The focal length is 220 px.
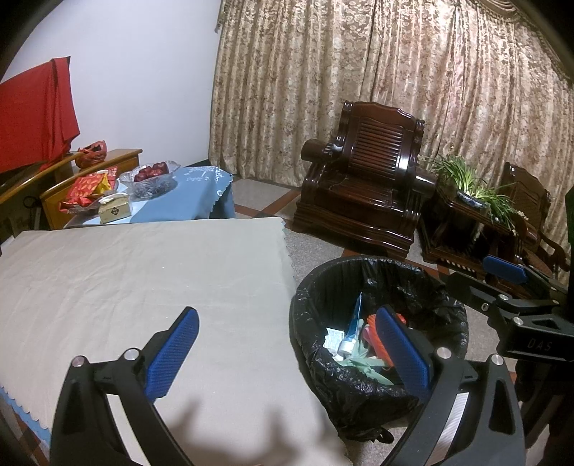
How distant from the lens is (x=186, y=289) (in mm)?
386

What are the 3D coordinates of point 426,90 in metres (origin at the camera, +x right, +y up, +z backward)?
(1.177, 1.305, -1.227)

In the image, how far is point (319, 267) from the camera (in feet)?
1.439

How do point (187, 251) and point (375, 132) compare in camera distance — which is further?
point (375, 132)

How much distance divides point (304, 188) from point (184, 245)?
3.268ft

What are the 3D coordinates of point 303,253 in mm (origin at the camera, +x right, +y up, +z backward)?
(99, -57, -1326)

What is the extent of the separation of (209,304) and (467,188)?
1.664m

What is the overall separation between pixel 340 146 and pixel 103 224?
1.669m

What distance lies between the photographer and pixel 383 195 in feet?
4.493

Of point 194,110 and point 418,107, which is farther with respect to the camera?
point 194,110

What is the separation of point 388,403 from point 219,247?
46.3 centimetres

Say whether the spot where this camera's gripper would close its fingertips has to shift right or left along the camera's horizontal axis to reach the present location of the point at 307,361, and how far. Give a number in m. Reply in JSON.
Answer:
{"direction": "right", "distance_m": 0.028}

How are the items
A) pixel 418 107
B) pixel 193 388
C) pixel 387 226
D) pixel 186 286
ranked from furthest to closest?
1. pixel 418 107
2. pixel 387 226
3. pixel 186 286
4. pixel 193 388

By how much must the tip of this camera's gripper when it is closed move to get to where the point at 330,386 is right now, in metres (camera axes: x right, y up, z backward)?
(0.057, -0.150, -0.108)

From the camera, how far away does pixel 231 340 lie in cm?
31.5

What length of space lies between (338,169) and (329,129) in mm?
455

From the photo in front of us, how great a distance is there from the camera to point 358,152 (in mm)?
1600

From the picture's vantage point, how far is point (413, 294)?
0.440 meters

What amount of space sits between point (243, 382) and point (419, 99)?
2.113m

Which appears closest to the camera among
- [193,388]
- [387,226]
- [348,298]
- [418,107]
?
[193,388]

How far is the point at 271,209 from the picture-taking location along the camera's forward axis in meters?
1.777

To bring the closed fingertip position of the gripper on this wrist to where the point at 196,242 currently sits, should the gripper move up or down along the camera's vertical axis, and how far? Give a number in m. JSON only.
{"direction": "up", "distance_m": 0.039}

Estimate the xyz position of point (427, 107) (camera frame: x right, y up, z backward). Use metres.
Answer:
(1.187, 1.160, -1.298)

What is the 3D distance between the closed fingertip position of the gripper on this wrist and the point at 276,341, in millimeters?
226

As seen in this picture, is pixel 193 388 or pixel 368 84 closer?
pixel 193 388

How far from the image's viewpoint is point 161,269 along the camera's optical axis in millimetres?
421

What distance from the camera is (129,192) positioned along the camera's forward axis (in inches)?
25.51
